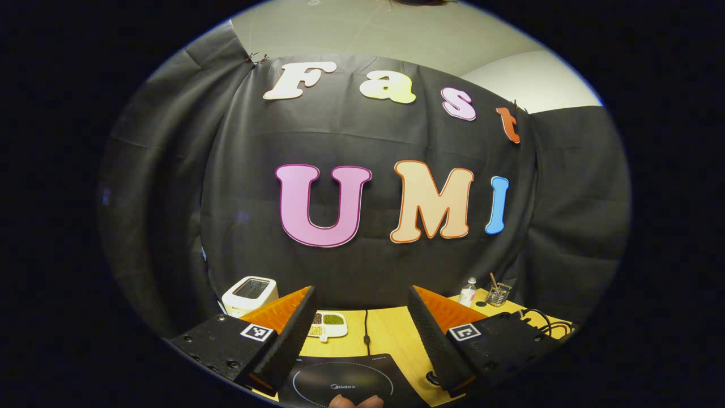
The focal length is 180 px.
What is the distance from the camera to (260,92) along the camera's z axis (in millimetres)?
524

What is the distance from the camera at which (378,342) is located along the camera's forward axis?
15.49 inches

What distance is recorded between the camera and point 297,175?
54.5cm

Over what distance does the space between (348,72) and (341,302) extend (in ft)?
3.500

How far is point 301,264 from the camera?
0.567 metres

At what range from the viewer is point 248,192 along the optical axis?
528 millimetres

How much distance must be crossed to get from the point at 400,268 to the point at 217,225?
701 millimetres

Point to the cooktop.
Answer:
(345, 385)

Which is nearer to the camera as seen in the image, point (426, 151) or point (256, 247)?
point (256, 247)

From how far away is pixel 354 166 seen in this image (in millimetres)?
566

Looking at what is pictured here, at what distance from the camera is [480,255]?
66.7 cm

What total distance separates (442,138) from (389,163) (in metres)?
0.256

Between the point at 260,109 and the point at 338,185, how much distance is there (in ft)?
1.575

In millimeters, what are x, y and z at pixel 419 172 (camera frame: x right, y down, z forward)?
(195, -132, 581)

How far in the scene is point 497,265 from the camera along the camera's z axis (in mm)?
690

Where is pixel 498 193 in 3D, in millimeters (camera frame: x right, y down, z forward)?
(624, -70, 656)

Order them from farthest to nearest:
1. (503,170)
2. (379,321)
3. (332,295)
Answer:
(503,170), (332,295), (379,321)

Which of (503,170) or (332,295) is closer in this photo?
(332,295)
